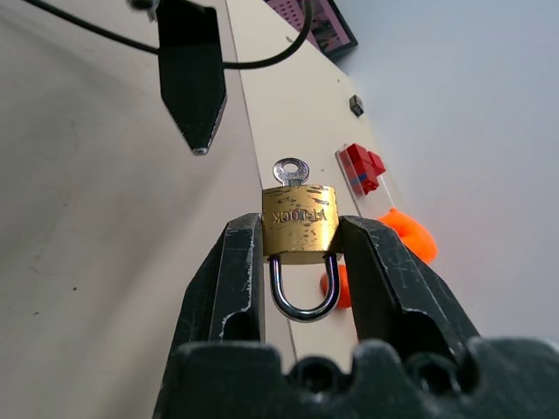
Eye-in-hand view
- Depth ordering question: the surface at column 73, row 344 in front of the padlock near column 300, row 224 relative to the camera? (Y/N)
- N
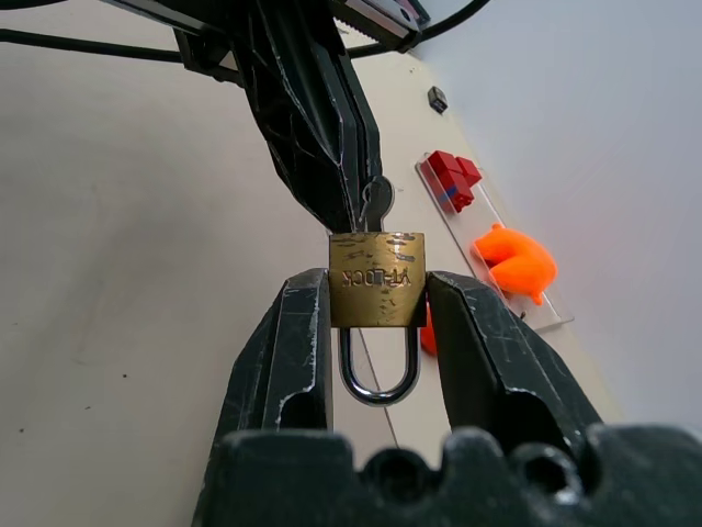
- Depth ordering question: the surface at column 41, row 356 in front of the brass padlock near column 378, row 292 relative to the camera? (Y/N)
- N
